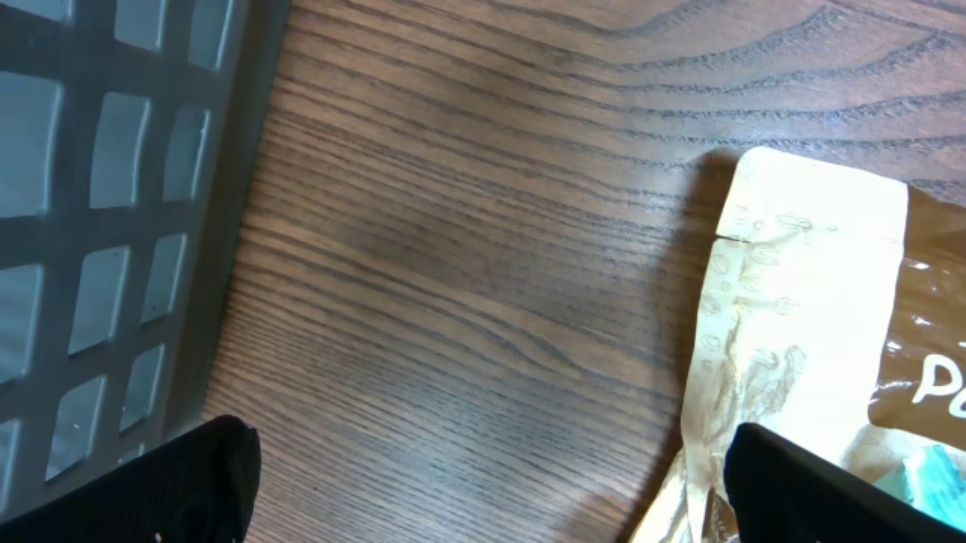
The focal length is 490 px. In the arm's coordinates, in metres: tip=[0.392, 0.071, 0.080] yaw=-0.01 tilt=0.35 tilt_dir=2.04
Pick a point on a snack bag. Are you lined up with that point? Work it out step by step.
Snack bag: at (830, 356)
Where the gripper would land: (521, 333)
Gap right in the image ≈ 0.081 m
Gap up in the image ≈ 0.010 m, ignoring height (the point only appears below the landing spot because of the viewpoint)
Image right, in the arm's axes = (cos(yaw), sin(yaw)) = (cos(-0.01), sin(-0.01)) = (1.000, -0.010)
Image up, in the arm's axes = (-sin(yaw), cos(yaw)) = (0.010, 1.000)
Move = gap right × image right + gap up × image up = 0.081 × (1.000, -0.010) + 0.010 × (0.010, 1.000) = (0.081, 0.009) m
Target = tip + move = (0.392, 0.071) + (0.081, 0.009) = (0.473, 0.080) m
Distance to move = √(0.081² + 0.009²) = 0.081 m
Lined up (within 0.02 m)? 0.081 ≥ 0.02, so no
